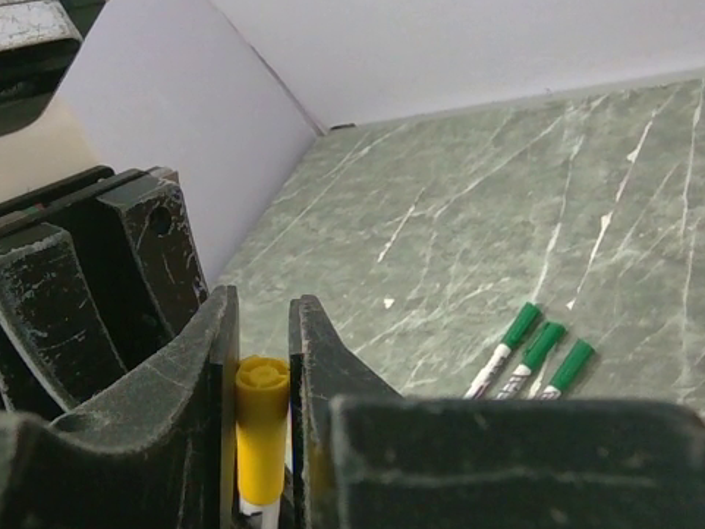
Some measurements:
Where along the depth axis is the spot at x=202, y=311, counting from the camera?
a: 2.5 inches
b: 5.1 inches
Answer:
b
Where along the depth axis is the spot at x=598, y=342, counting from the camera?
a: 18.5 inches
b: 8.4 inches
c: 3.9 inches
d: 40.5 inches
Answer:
a
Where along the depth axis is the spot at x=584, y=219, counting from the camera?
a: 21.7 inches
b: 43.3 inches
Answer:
a
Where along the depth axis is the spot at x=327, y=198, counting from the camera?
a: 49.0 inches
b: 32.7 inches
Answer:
b
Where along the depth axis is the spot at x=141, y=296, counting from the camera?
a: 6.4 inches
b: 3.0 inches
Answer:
a
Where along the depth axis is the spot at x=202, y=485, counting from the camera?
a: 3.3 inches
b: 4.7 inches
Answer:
a
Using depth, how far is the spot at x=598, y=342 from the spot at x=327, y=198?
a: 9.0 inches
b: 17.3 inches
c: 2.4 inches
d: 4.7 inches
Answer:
b
